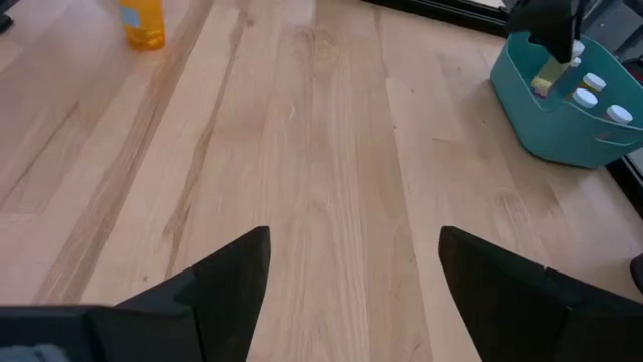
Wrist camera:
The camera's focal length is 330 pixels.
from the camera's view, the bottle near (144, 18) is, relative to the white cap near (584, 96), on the left.
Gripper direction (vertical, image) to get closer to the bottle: up.
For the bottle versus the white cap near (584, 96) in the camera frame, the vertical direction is up.
